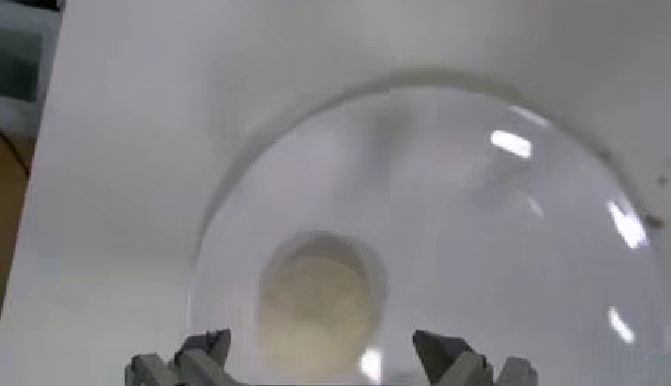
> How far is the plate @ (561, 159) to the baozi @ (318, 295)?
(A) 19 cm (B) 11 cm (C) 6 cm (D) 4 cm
(A)
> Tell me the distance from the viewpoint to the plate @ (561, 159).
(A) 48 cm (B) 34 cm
(B)
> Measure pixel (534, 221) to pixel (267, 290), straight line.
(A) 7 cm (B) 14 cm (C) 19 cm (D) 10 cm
(C)
